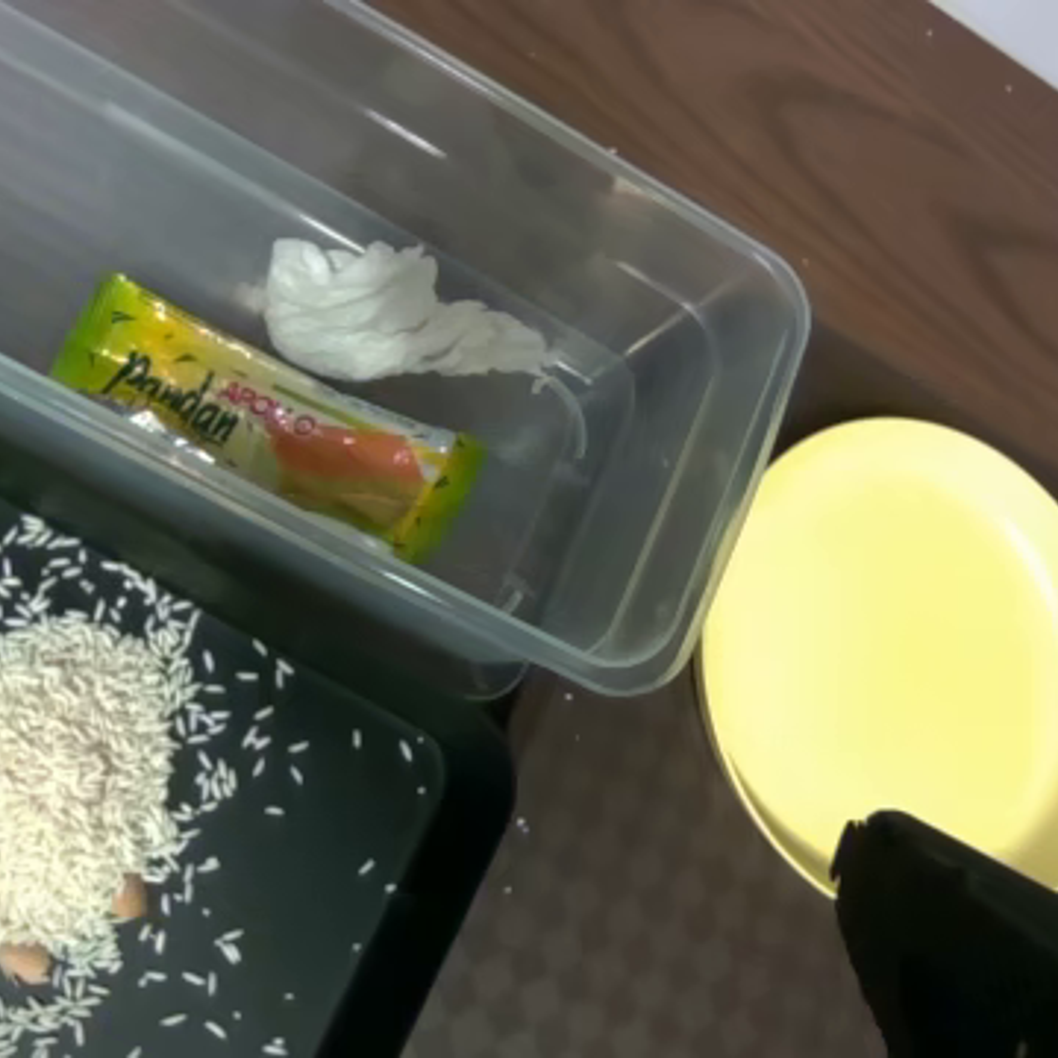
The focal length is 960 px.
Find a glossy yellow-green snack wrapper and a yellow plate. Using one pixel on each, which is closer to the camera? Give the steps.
Glossy yellow-green snack wrapper: at (371, 468), depth ~ 31.1 cm
Yellow plate: at (912, 645), depth ~ 36.6 cm
Compare the depths: 31.1 < 36.6
Answer: glossy yellow-green snack wrapper
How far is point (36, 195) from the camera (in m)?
0.322
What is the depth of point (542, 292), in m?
0.323
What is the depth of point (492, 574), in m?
0.328
